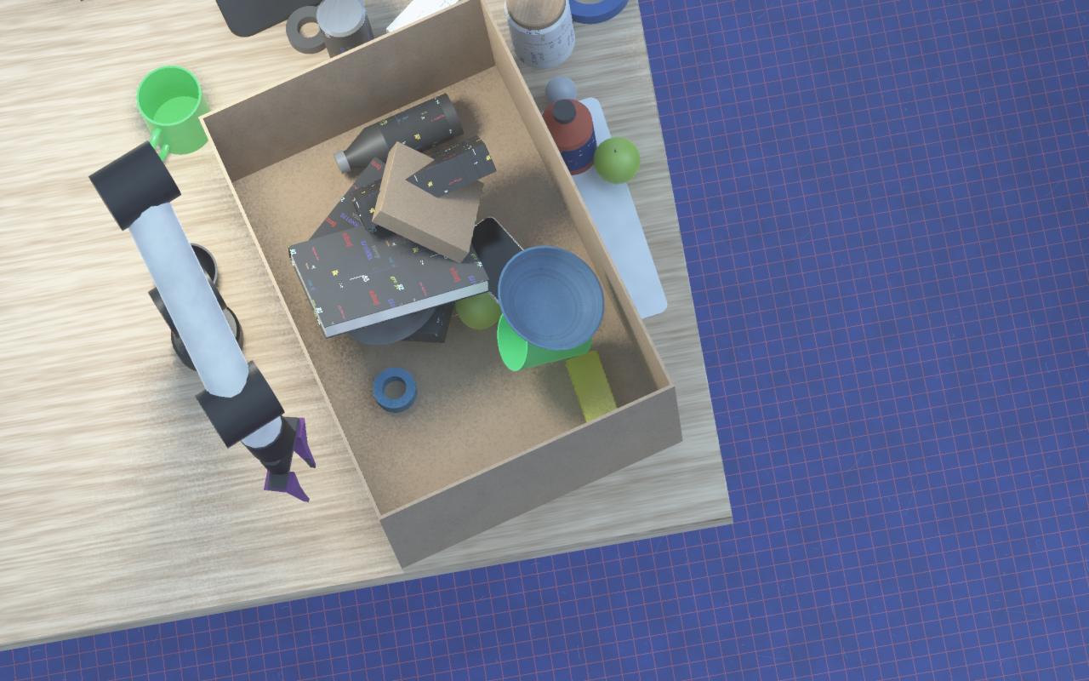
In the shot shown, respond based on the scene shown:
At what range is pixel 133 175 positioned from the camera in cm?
360.6

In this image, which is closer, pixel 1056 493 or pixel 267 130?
pixel 267 130

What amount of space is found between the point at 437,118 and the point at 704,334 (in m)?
0.944

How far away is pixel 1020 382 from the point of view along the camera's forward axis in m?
5.139

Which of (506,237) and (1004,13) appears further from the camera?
(1004,13)

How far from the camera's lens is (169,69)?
4426 mm

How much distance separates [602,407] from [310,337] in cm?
40.7

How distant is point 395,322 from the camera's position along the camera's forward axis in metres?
4.312

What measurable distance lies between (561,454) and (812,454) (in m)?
1.075

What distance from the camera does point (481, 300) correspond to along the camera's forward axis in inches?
169.47

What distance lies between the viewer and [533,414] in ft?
14.151

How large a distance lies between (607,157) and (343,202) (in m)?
0.353

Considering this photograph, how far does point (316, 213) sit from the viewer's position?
443.6cm

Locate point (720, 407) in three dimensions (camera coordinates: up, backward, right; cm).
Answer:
(-10.5, -516.7, 27.5)

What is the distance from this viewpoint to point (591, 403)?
4285 mm

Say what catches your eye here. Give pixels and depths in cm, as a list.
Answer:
- book (379, 277): 423.7 cm
- mug (173, 110): 450.4 cm

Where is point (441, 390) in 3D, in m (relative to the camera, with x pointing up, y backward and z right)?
(-0.065, -4.335, -0.135)
